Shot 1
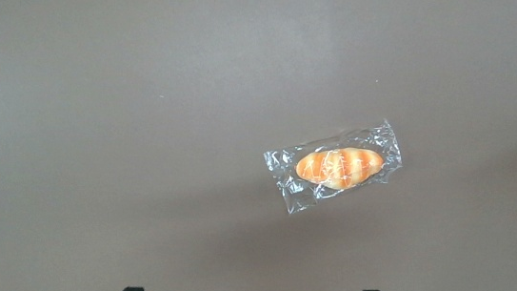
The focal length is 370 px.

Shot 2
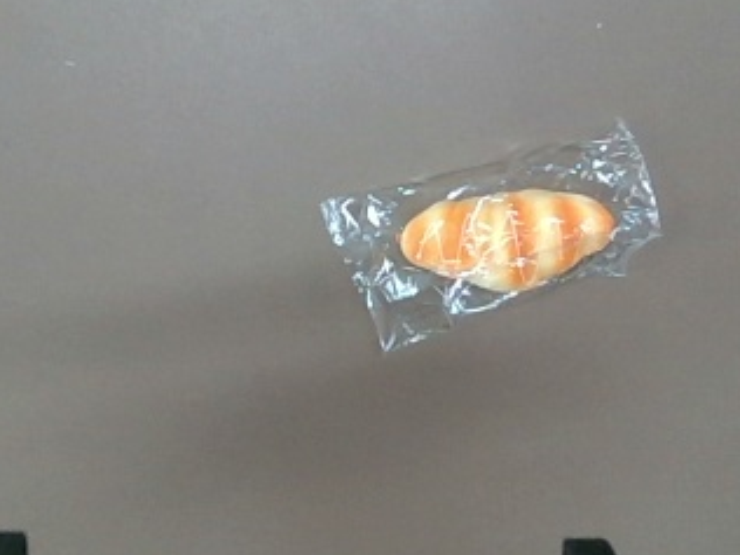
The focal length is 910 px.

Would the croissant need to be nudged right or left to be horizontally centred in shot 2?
Left
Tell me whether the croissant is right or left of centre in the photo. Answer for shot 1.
Right
